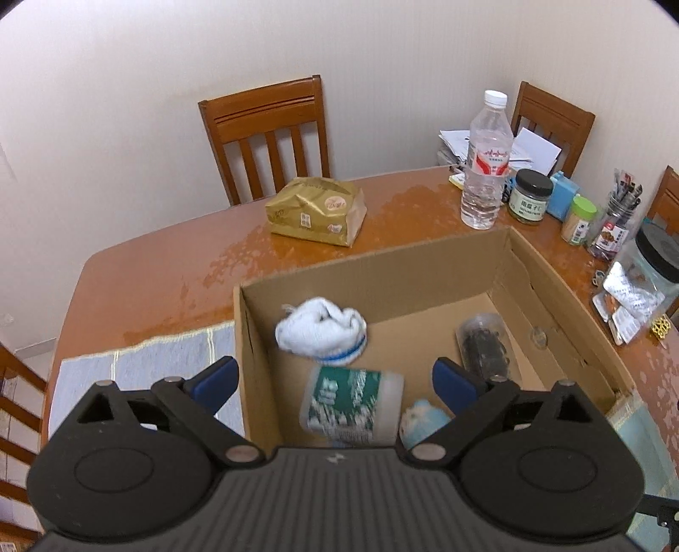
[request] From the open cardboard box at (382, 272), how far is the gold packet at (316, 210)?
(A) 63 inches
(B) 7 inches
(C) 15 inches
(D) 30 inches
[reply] B
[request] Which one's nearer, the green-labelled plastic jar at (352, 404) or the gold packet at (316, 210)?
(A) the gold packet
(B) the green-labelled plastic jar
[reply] B
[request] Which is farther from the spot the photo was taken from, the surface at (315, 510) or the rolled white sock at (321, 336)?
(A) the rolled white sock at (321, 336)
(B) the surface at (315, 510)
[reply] A
